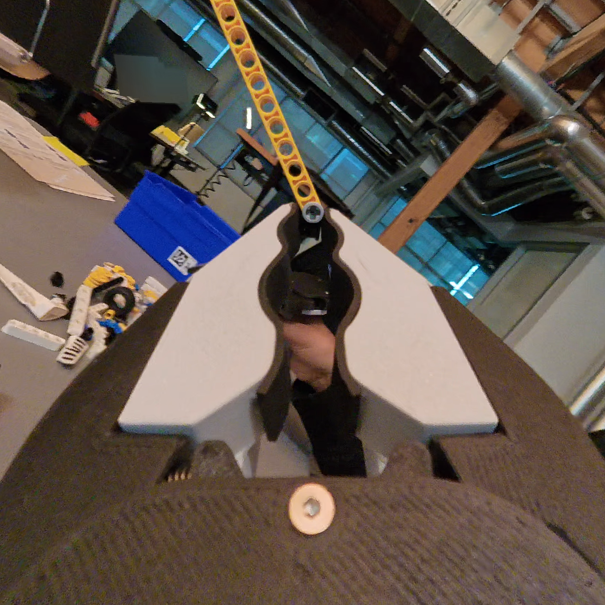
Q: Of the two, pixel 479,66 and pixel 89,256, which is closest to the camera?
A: pixel 89,256
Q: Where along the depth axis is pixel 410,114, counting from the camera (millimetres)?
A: roughly 4458mm
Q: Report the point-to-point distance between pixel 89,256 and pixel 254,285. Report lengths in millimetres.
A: roughly 458mm
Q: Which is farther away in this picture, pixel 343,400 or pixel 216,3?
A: pixel 343,400
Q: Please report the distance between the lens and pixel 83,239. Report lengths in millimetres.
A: roughly 499mm
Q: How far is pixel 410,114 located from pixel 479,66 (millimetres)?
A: roughly 2156mm
